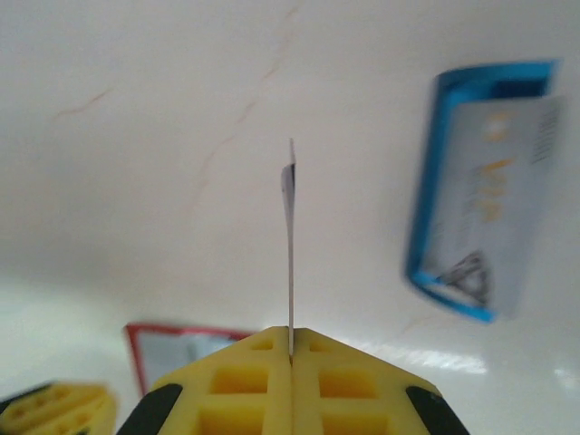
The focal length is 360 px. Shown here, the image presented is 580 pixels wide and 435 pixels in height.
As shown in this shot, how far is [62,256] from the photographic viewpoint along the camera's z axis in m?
0.332

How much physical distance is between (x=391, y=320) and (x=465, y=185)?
97 millimetres

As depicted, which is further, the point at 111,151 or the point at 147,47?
the point at 111,151

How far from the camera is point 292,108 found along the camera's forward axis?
0.712 feet

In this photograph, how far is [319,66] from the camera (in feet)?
0.675

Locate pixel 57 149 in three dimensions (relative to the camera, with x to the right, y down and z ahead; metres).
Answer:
(-0.202, -0.059, 0.308)

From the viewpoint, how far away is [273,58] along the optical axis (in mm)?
216

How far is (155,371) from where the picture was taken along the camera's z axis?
306mm

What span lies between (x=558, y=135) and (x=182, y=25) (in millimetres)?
230

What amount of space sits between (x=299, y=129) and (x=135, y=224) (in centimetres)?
15.8

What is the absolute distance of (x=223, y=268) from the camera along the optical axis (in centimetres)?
25.9

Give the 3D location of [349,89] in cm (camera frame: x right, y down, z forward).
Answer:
(3.5, -7.3, 20.1)

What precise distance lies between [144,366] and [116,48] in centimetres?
26.2

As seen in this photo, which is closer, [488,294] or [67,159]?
[488,294]

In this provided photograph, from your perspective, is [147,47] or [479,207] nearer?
[479,207]

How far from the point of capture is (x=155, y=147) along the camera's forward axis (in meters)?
0.264

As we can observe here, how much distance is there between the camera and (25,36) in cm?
30.0

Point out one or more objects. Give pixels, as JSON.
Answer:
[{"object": "credit card", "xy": [290, 218]}]
